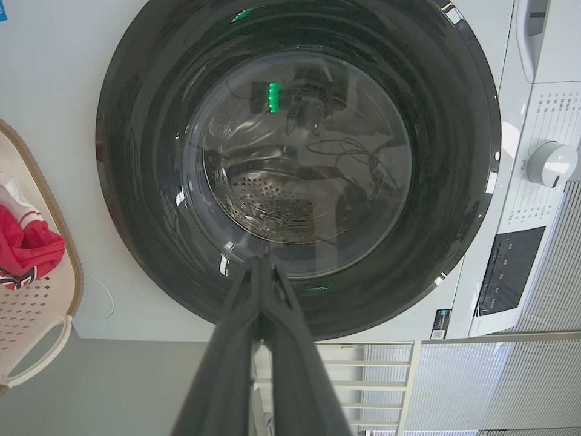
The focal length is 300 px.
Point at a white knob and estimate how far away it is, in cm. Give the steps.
Location: (553, 159)
Edges: (545, 186), (558, 143)
Size in the image = sqrt((558 - 545)**2 + (186 - 143)**2) = 45 px
Physical size ~ 4.9 cm
Distance from the camera = focal length * physical size / size in the image = 300 * 4.9 / 45 = 32.7 cm
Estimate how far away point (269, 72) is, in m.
0.332
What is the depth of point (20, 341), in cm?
34.6
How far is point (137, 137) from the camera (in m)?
0.333
